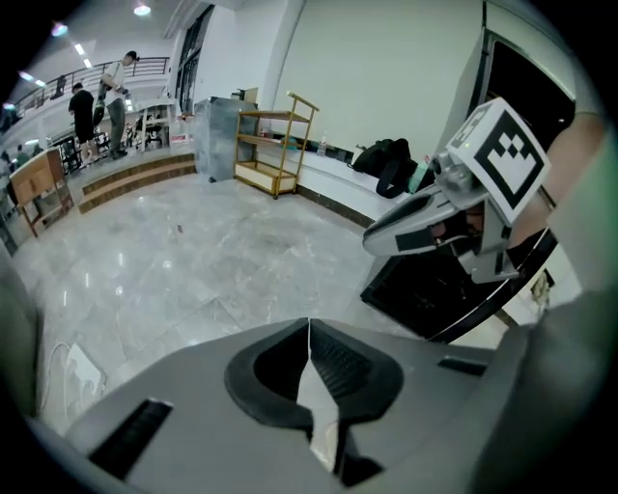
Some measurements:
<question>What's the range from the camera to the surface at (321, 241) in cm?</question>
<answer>about 90.3 centimeters</answer>
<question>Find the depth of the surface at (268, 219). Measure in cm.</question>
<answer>about 97.5 centimeters</answer>
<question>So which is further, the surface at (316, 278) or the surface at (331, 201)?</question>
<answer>the surface at (331, 201)</answer>
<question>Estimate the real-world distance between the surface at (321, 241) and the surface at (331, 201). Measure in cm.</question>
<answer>about 54.2 centimeters</answer>
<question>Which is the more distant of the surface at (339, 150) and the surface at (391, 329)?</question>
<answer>the surface at (339, 150)</answer>
